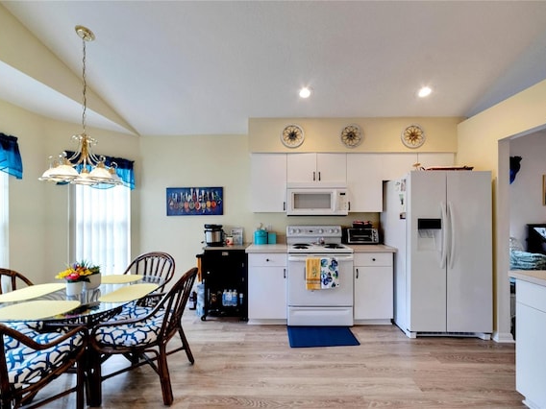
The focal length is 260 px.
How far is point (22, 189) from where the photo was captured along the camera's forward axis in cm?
309

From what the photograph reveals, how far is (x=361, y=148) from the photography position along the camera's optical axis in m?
3.45

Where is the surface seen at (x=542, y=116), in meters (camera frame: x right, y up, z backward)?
(2.47, 0.80, -2.27)

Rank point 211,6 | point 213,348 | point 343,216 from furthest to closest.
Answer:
point 343,216
point 213,348
point 211,6

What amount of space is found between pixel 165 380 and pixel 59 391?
37.0 inches

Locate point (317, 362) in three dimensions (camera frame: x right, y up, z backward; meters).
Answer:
(0.42, -1.46, -2.39)

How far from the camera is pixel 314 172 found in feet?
11.4

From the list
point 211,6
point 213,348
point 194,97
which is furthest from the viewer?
point 194,97

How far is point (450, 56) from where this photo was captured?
98.7 inches

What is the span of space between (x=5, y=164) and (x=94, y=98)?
3.66 feet

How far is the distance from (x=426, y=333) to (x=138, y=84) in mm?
4258

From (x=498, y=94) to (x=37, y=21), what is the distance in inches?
183

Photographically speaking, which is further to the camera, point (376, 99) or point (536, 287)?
point (376, 99)

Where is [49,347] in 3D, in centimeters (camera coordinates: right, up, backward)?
(-126, -81, -153)

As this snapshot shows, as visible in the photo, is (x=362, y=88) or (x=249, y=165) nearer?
(x=362, y=88)

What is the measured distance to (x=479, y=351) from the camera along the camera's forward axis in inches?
99.2

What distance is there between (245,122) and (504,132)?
119 inches

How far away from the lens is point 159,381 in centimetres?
221

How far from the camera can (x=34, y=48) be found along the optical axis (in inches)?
96.0

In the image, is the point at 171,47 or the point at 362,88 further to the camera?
the point at 362,88

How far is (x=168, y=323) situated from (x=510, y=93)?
423 cm

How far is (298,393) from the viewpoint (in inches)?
79.3

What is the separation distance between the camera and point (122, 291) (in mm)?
2218
